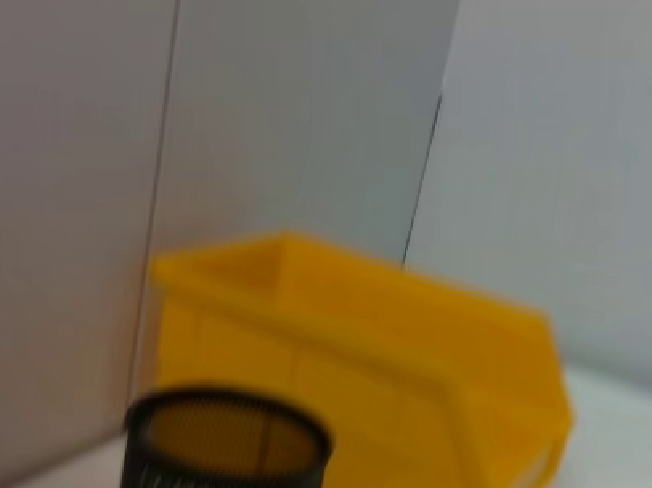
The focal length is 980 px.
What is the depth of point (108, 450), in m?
0.576
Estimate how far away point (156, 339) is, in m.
0.599
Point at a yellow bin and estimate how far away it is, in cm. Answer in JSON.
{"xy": [432, 378], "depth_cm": 46.4}
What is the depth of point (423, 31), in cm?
81.2
